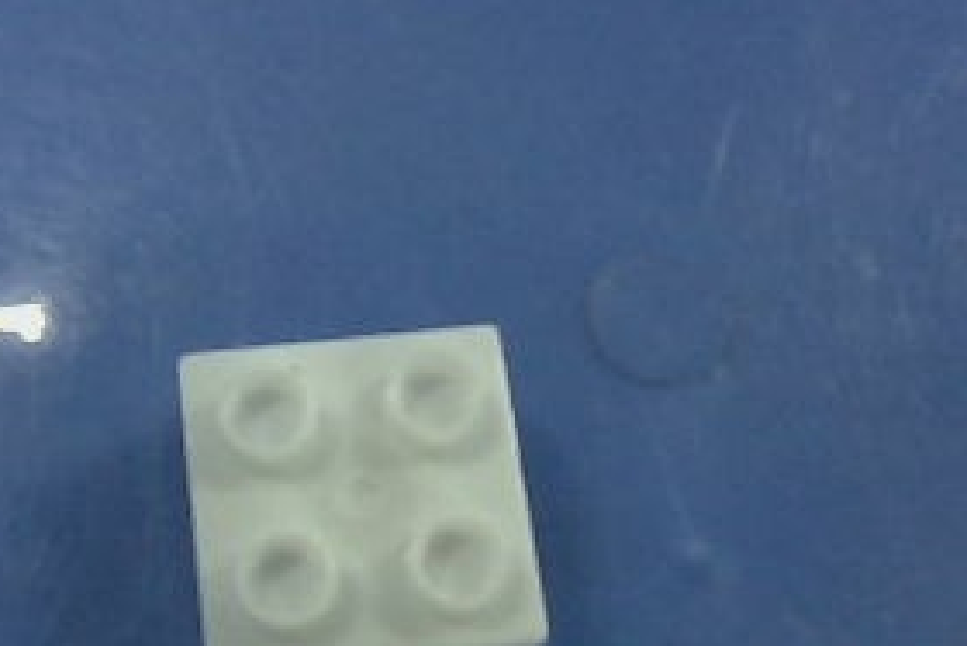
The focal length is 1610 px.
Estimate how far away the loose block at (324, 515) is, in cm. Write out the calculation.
Actual span ≈ 3.3 cm
Opposite edges: (195, 531), (528, 491)
Span in the image = √((528 − 195)² + (531 − 491)²) = 335 px
Distance = focal length × actual span ÷ span in the image = 1610 × 3.3 ÷ 335 = 15.9 cm
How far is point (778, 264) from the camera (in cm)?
18.7
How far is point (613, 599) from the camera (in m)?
0.17
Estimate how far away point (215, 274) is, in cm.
18.2
